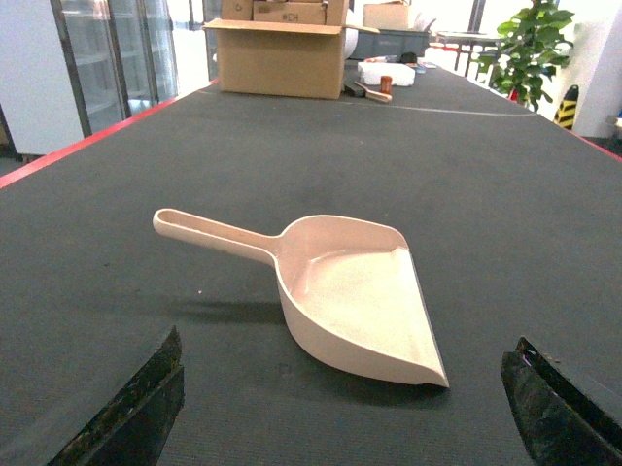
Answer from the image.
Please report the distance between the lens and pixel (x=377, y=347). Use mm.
Around 372 mm.
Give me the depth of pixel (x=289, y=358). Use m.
Around 0.360 m.
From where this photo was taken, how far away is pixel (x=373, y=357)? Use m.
Around 0.318 m.
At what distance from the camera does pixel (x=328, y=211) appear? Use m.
Around 0.635 m.
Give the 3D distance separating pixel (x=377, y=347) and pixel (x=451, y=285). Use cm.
Around 14.9 cm.
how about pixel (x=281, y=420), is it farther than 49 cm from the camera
No.
